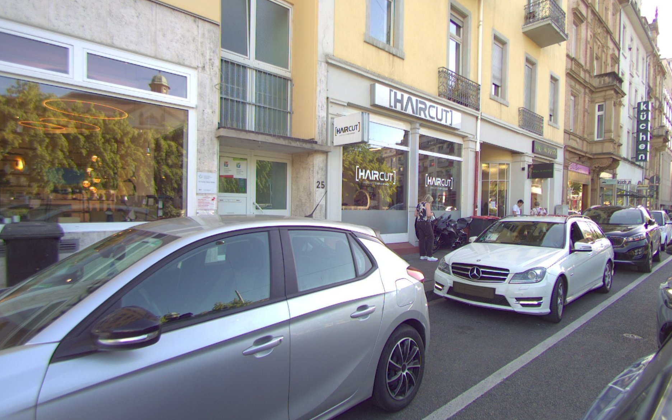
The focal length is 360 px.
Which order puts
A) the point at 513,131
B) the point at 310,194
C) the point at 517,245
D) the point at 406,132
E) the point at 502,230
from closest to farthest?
the point at 517,245 → the point at 502,230 → the point at 310,194 → the point at 406,132 → the point at 513,131

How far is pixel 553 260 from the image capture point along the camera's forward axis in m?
4.94

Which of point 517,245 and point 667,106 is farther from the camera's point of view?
point 667,106

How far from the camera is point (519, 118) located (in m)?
14.5

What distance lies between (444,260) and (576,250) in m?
1.96

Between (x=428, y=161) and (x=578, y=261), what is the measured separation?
1011 cm

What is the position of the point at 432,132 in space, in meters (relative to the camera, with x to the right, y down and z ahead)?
(2.96, -2.30, 10.90)

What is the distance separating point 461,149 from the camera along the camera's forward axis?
40.2 feet

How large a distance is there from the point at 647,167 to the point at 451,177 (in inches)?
1321

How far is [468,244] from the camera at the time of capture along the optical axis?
6070 millimetres

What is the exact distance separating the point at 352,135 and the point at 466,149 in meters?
6.17

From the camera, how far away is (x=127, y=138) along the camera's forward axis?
10.4 m

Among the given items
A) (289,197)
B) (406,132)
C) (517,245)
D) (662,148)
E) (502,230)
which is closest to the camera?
(517,245)

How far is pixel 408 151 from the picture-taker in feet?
33.8

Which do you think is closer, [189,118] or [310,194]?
[189,118]

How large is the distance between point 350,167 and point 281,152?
7.60 metres

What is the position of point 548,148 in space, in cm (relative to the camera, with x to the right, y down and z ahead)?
(988, -274, 1660)

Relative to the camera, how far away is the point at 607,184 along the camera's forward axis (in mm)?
23697

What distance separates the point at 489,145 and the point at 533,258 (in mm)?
11680

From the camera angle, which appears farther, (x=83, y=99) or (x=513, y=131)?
(x=513, y=131)

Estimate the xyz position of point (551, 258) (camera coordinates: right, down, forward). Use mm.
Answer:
(2981, 642, 4962)

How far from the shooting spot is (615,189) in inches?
997

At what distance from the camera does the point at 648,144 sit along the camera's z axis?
1136 inches
